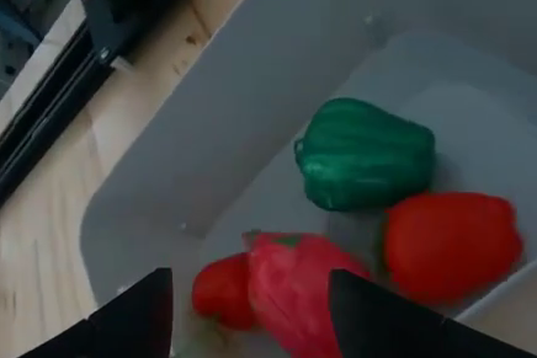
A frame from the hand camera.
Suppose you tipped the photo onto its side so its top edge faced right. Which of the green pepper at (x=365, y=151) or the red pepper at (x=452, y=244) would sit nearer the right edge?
The green pepper.
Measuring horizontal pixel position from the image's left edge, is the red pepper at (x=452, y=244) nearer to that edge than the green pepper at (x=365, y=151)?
No.
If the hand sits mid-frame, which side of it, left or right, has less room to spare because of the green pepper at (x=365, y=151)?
Right.
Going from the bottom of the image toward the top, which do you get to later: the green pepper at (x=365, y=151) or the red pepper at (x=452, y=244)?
The green pepper.
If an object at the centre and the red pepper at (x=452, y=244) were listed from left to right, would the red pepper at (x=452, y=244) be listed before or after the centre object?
After.
